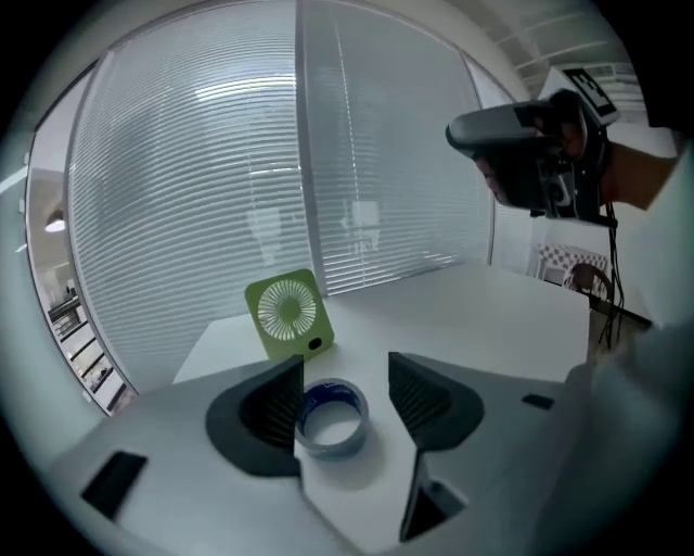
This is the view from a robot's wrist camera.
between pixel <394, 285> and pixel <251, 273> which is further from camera Pixel <394, 285>
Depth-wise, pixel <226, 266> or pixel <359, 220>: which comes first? Pixel <226, 266>
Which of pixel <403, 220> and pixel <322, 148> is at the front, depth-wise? Pixel <322, 148>
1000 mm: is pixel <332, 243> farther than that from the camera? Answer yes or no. No
